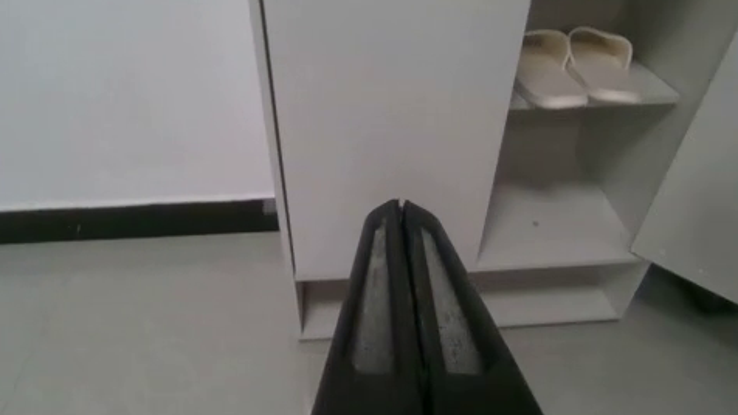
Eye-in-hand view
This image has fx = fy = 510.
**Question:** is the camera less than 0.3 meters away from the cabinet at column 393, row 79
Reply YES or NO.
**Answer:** NO

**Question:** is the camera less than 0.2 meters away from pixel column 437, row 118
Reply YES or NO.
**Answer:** NO

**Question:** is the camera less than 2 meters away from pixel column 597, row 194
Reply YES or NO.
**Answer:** YES

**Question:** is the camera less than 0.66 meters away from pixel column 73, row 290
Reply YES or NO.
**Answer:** NO

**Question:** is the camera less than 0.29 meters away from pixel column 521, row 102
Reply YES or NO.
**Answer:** NO

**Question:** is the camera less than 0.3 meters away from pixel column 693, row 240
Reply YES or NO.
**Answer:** NO

